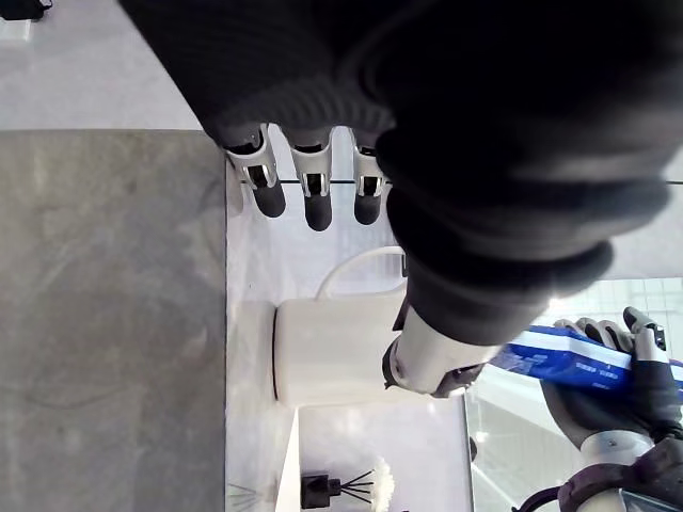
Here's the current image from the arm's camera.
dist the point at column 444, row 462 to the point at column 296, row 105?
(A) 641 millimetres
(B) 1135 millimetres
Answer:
(A) 641 millimetres
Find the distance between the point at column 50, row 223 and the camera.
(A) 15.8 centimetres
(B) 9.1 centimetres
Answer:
(B) 9.1 centimetres
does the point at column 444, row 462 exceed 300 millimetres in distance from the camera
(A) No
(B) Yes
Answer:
(B) Yes
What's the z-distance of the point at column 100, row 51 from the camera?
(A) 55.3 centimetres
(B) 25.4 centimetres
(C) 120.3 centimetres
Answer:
(A) 55.3 centimetres
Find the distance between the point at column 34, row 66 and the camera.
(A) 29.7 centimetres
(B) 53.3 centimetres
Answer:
(B) 53.3 centimetres
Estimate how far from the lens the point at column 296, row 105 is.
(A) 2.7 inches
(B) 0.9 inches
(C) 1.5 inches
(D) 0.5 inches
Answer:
(A) 2.7 inches
